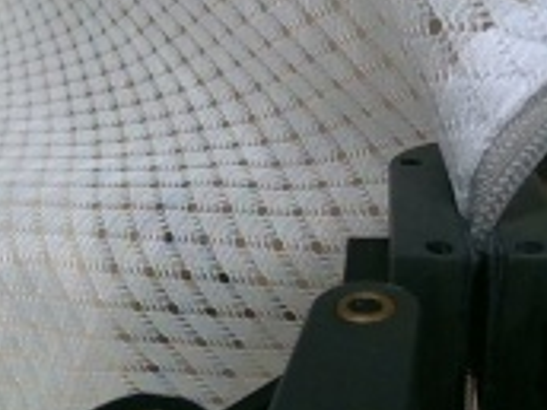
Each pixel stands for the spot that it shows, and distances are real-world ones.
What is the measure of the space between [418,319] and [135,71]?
0.15 meters

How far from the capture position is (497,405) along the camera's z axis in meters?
0.08

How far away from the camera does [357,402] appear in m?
0.06

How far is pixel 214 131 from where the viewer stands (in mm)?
176

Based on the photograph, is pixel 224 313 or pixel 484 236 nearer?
pixel 484 236

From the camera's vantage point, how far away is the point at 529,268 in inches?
3.04

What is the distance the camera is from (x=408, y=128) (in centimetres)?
14.0

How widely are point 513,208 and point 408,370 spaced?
3.6cm

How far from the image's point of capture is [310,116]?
16.2cm

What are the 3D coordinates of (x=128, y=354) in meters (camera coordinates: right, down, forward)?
(-0.031, 0.033, 0.162)

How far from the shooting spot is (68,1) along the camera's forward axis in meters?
0.22

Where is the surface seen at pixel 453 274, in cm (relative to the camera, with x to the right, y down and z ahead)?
(2.1, 0.8, 8.0)

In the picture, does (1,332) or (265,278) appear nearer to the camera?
(265,278)

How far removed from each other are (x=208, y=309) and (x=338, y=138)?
4.7 cm

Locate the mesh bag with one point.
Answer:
[131, 93]

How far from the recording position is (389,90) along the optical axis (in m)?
0.14

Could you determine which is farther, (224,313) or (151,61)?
(151,61)
